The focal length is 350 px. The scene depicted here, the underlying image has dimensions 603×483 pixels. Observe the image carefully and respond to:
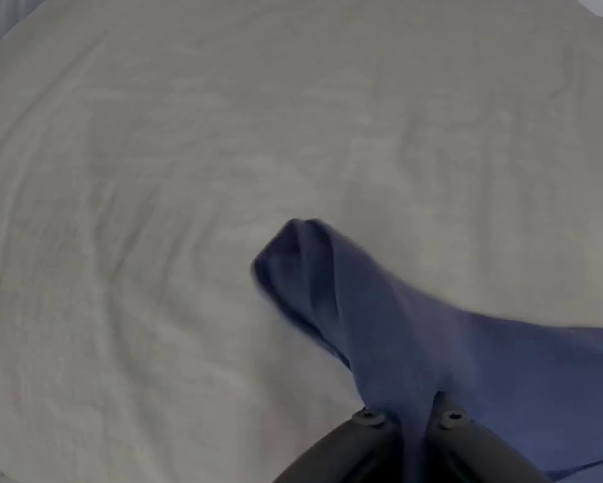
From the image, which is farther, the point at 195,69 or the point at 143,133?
the point at 195,69

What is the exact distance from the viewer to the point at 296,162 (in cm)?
32.1

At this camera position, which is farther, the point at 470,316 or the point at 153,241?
the point at 153,241

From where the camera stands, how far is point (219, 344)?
0.803ft

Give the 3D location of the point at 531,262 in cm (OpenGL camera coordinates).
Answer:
(19.5, -1.9, -25.7)

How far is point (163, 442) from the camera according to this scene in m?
0.213

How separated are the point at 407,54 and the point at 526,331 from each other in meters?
0.373

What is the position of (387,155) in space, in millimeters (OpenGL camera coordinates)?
(79, 82, -320)

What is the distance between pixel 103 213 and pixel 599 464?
468 mm

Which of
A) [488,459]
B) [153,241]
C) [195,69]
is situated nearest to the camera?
[488,459]

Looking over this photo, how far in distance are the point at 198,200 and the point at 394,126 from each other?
0.201 m

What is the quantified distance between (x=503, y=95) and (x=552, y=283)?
25.8 centimetres

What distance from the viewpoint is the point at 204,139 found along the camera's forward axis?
343mm

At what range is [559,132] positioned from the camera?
0.333 meters

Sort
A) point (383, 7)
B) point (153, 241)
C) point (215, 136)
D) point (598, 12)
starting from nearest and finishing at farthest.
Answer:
point (153, 241)
point (215, 136)
point (383, 7)
point (598, 12)

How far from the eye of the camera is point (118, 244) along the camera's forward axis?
292mm

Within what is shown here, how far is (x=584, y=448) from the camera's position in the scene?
0.170 meters

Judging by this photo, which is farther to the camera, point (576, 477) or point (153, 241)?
point (153, 241)

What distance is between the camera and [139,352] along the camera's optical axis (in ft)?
0.805

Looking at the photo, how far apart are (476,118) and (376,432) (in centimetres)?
36.6

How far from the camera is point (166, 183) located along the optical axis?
32.0 centimetres

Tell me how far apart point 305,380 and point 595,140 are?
0.446m

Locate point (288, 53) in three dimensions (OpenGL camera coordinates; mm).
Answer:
(-29, 234, -412)
